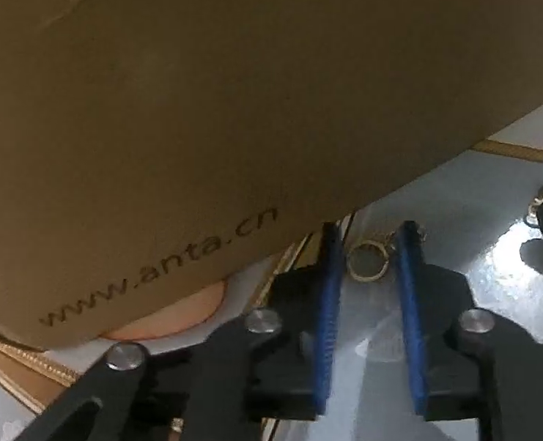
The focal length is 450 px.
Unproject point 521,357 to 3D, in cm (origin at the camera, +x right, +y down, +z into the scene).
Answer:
(4.0, 2.5, 6.5)

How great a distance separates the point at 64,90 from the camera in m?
0.066

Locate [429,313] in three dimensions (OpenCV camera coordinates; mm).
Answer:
(30, 19, 83)

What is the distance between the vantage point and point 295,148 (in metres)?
0.102

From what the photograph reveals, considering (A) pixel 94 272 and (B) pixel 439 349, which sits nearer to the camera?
(B) pixel 439 349

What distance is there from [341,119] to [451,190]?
2.21 inches

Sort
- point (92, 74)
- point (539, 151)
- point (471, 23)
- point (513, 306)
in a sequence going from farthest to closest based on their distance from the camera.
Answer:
point (539, 151)
point (513, 306)
point (471, 23)
point (92, 74)

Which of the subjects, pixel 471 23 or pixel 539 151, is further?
pixel 539 151

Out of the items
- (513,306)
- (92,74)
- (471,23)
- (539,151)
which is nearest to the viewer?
(92,74)

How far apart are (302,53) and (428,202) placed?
0.075m

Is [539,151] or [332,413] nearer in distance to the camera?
[332,413]

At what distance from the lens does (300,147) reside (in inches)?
4.04

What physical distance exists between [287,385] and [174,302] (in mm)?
68

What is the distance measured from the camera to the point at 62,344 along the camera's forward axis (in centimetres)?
12.8

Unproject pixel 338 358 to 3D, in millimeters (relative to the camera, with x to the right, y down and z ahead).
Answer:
(17, 38, 118)

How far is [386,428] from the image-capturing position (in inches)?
4.13

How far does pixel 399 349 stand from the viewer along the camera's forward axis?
0.378 feet

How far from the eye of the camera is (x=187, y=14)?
64 millimetres

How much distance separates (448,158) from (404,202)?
2.3 cm

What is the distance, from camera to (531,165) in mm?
134

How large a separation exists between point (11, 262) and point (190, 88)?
0.060 meters

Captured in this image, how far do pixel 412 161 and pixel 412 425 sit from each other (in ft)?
0.254

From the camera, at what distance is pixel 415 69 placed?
3.84 inches
